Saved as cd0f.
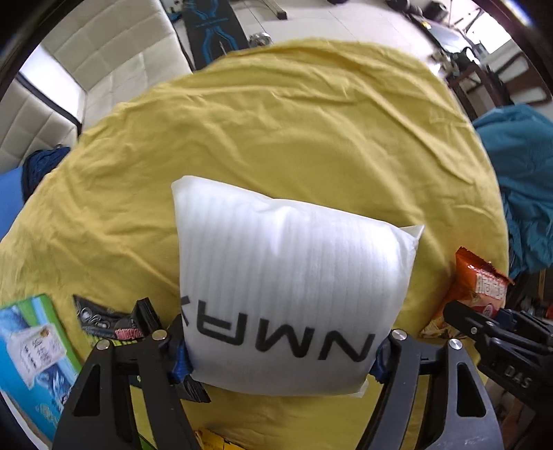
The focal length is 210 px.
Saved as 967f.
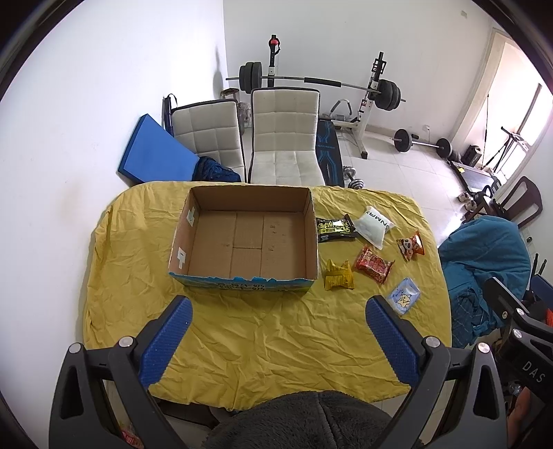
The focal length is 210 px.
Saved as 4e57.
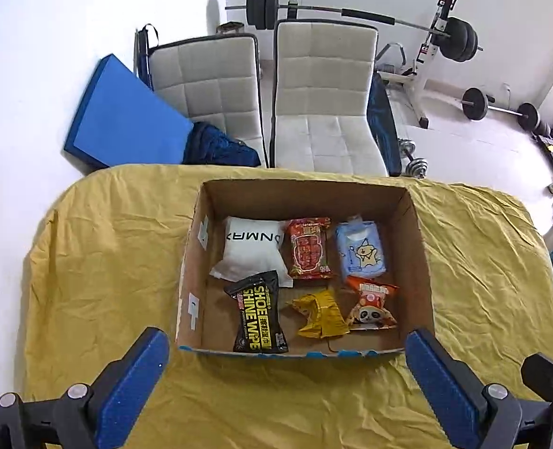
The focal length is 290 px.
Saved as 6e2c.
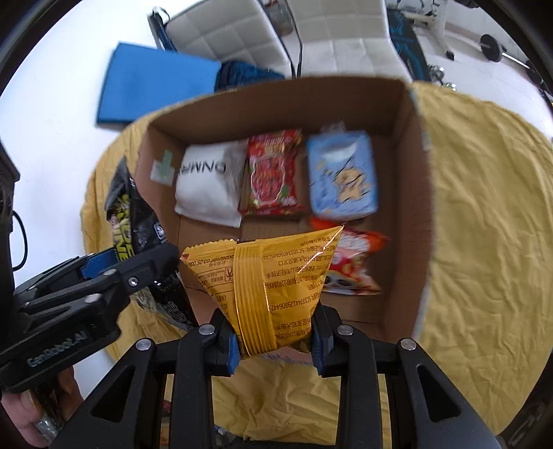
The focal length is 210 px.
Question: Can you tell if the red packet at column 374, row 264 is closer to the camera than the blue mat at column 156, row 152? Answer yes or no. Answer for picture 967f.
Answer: Yes

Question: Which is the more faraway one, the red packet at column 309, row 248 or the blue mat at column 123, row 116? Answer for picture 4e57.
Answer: blue mat

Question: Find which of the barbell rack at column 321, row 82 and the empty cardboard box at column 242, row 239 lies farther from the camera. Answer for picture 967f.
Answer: barbell rack

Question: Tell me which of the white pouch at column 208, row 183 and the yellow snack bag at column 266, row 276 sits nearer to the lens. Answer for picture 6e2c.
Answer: yellow snack bag

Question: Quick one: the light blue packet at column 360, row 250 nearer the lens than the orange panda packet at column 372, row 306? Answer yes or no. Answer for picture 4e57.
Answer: No

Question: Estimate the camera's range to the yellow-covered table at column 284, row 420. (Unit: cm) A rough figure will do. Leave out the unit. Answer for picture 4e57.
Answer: 34

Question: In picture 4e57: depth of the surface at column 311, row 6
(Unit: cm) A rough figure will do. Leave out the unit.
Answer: 151

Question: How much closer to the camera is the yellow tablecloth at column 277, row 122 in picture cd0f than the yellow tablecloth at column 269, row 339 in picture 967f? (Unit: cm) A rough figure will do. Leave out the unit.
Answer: 33

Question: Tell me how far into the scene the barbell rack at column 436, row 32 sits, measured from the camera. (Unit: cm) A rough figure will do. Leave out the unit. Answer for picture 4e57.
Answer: 134

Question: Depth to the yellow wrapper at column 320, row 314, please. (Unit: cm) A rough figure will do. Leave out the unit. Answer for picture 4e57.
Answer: 38

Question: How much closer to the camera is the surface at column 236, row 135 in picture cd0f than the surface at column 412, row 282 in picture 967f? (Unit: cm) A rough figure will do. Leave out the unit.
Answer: 37

